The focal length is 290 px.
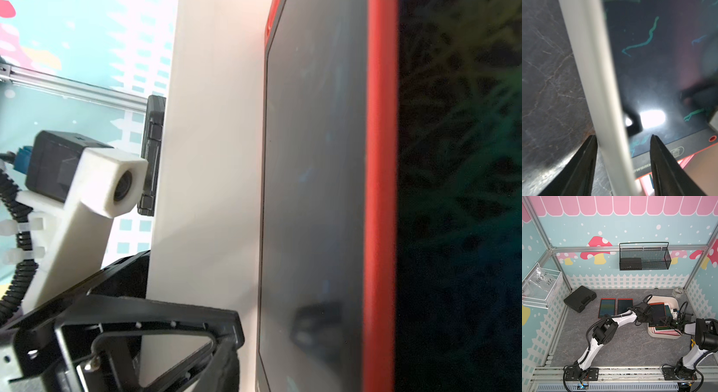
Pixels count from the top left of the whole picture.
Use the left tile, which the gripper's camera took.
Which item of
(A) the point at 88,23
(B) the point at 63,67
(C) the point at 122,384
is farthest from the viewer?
(B) the point at 63,67

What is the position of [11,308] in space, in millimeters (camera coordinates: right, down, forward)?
(-130, 56, 168)

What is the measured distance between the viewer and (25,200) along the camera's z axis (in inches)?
6.57

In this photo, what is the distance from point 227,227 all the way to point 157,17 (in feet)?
1.836

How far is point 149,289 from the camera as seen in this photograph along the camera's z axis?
0.155 metres

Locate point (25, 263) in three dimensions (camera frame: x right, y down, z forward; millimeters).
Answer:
(-127, 34, 174)

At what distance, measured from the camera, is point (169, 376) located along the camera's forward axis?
14.9 centimetres

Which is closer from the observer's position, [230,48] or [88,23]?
[230,48]

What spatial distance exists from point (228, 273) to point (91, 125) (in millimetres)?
860

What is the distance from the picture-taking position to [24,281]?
0.171 metres

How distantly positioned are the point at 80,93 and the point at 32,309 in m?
0.834

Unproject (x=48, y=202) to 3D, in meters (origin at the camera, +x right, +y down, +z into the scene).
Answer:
(-0.110, 0.003, 0.166)

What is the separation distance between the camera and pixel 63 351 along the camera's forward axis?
0.447 ft

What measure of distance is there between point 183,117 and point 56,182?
0.239ft

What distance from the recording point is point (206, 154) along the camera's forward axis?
163 mm

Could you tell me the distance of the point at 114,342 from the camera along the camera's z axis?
148 millimetres

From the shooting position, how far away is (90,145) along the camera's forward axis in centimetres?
17.0

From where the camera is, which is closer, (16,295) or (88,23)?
(16,295)

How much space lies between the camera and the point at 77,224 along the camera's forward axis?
0.544 ft

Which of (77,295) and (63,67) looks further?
(63,67)

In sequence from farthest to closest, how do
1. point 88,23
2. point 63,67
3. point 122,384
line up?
1. point 63,67
2. point 88,23
3. point 122,384

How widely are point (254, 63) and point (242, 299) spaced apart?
127 millimetres
